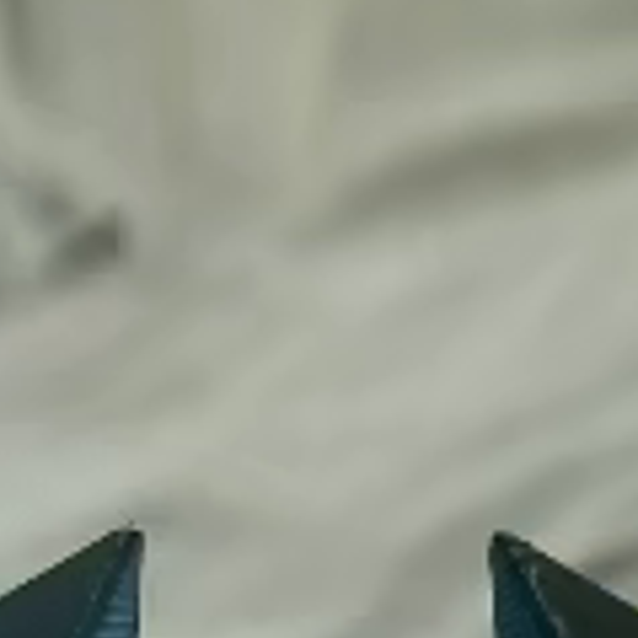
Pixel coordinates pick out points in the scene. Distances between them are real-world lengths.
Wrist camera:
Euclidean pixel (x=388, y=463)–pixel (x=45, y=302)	9 cm
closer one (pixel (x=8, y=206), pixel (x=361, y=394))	pixel (x=8, y=206)
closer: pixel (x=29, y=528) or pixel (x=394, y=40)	pixel (x=394, y=40)
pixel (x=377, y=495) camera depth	29 cm
